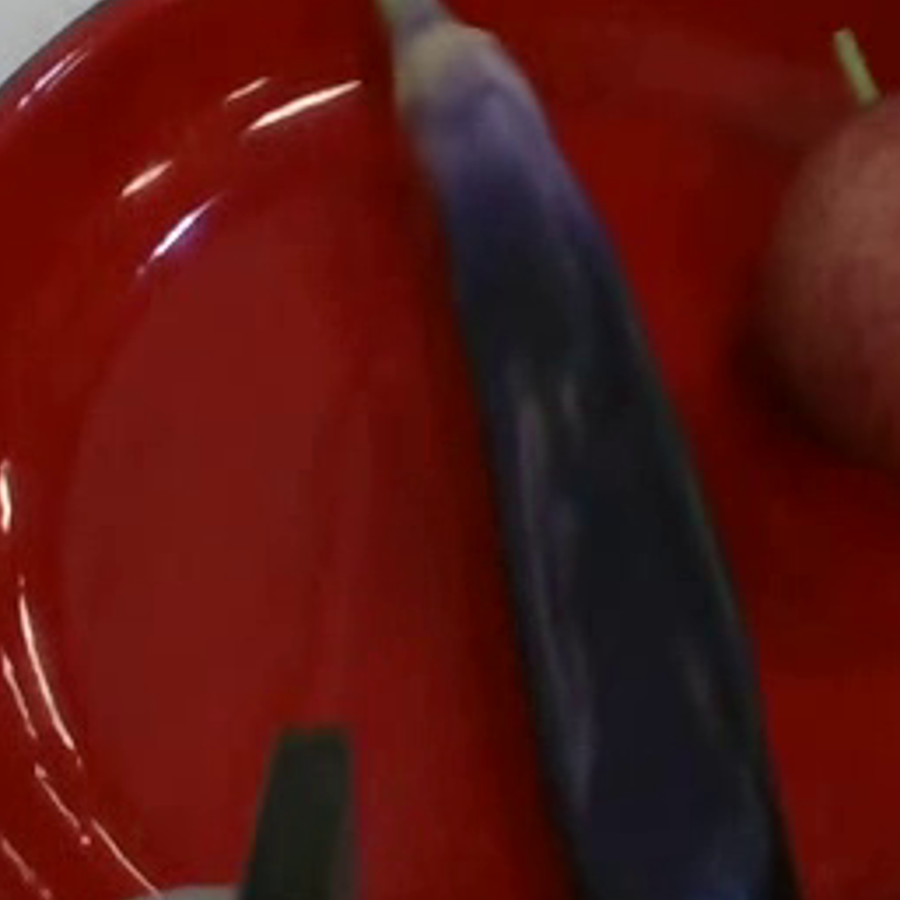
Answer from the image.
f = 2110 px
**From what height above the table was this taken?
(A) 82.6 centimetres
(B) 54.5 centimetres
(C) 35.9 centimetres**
C

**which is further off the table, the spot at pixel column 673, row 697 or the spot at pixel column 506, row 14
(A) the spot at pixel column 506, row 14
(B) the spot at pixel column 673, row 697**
B

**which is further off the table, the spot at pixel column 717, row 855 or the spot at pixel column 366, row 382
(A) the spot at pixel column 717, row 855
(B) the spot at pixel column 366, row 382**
A

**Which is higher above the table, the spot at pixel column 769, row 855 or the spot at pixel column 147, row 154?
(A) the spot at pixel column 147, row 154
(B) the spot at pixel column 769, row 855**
B

